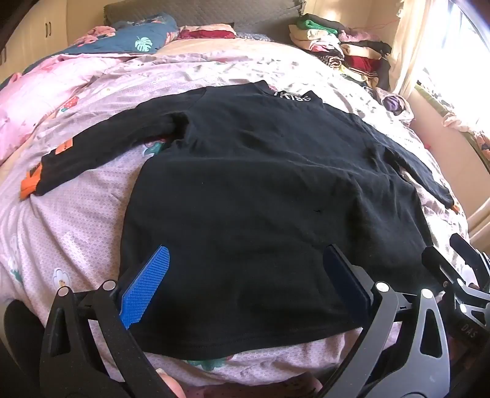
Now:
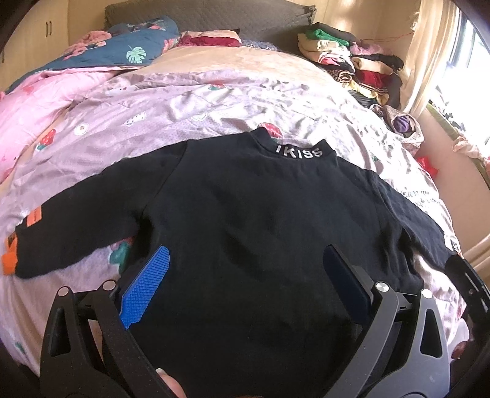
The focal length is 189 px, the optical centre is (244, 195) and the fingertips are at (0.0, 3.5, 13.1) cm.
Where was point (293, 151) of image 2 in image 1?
[287, 95]
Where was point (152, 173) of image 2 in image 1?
[180, 102]
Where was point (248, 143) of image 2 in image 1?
[253, 89]
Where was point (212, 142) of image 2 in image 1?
[225, 87]
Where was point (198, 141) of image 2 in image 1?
[215, 87]
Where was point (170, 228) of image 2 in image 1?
[199, 128]
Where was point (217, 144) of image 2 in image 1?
[229, 89]
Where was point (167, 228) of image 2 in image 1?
[197, 128]
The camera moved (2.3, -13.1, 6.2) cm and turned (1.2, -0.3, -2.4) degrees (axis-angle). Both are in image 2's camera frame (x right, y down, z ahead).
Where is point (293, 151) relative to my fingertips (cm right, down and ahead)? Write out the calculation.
In image 1: (287, 95)
Lens distortion: too large to triangulate
Depth ~ 30.6 cm
Right of the camera ~ 8.2 cm
Down from the camera ~ -7.4 cm
From the fingertips = (right, down, depth) - fingertips = (8.2, -7.4, 30.6) - (0.0, 3.5, 13.1) = (8.2, -10.9, 17.5) cm
Between the fingers? no
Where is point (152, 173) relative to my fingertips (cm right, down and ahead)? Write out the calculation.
In image 1: (180, 102)
Lens distortion: too large to triangulate
Depth ~ 23.1 cm
Right of the camera ~ -12.4 cm
Down from the camera ~ -3.0 cm
From the fingertips = (right, down, depth) - fingertips = (-12.4, -3.0, 23.1) - (0.0, 3.5, 13.1) = (-12.4, -6.5, 10.0) cm
Between the fingers? no
